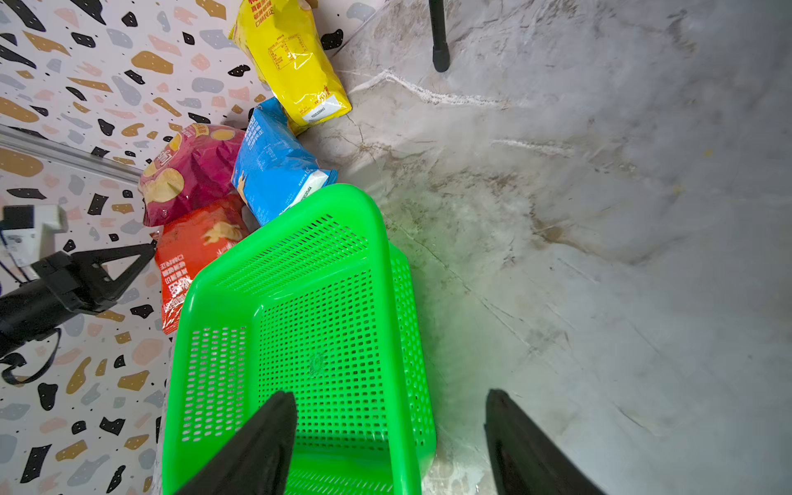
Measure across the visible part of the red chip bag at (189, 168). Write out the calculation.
Physical size ≈ 13.2 cm
Edges: (174, 136), (206, 204)
Size in pixels = √((206 − 174)² + (204 − 136)²) = 75 px
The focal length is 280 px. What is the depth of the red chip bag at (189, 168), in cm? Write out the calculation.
Distance from the camera = focal length × physical size / size in pixels = 280 × 13.2 / 75 = 49.3 cm
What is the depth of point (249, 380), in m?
0.414
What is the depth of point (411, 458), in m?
0.154
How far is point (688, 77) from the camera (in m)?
0.185
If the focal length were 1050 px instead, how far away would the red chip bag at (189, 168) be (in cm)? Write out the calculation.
Distance from the camera = focal length × physical size / size in pixels = 1050 × 13.2 / 75 = 184.8 cm
